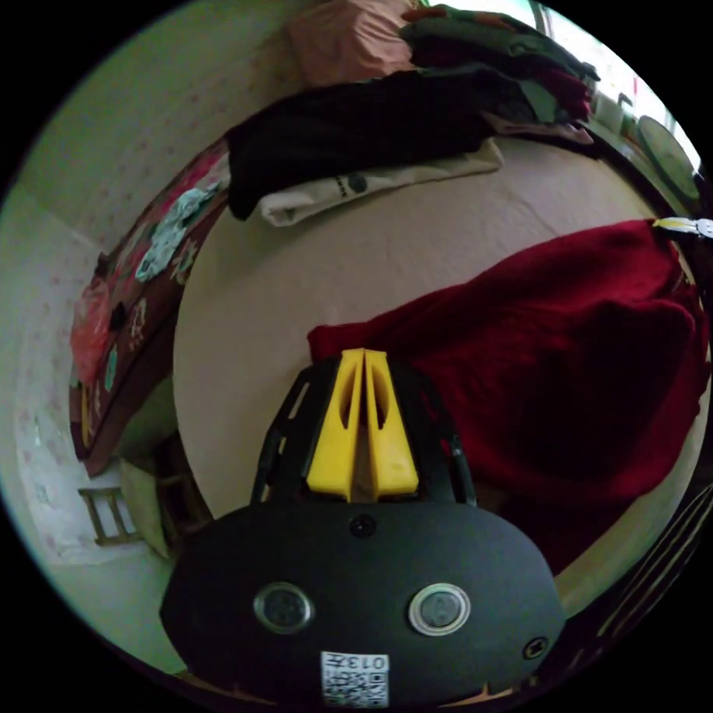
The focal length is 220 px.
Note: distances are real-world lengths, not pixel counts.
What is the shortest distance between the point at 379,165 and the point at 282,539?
30.7cm

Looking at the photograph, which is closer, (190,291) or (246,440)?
(246,440)

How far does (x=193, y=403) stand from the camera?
0.23m

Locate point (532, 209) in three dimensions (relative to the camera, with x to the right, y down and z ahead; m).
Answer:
(0.206, -0.174, 0.168)

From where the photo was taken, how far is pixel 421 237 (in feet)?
0.64

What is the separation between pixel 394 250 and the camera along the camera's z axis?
198 millimetres

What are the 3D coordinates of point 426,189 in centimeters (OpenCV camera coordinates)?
(8.3, -20.2, 20.9)

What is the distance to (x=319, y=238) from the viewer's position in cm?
22.8

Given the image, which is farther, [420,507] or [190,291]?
[190,291]

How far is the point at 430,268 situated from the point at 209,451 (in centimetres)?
30.4

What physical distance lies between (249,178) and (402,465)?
266 mm

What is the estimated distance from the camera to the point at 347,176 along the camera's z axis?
0.19 m

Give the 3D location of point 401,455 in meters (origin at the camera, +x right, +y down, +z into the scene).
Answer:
(0.015, 0.034, 0.069)

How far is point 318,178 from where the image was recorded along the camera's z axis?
185 millimetres

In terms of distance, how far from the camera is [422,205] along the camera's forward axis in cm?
20.4

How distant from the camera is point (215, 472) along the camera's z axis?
7.67 inches

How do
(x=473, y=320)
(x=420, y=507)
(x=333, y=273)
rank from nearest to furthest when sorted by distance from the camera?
(x=420, y=507) < (x=473, y=320) < (x=333, y=273)

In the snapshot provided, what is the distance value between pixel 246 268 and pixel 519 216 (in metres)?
0.34

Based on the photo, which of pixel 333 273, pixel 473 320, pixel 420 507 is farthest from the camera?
pixel 333 273

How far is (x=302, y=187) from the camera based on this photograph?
188 mm

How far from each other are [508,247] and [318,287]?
198 mm

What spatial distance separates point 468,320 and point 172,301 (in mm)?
612

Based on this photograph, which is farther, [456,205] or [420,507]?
[456,205]
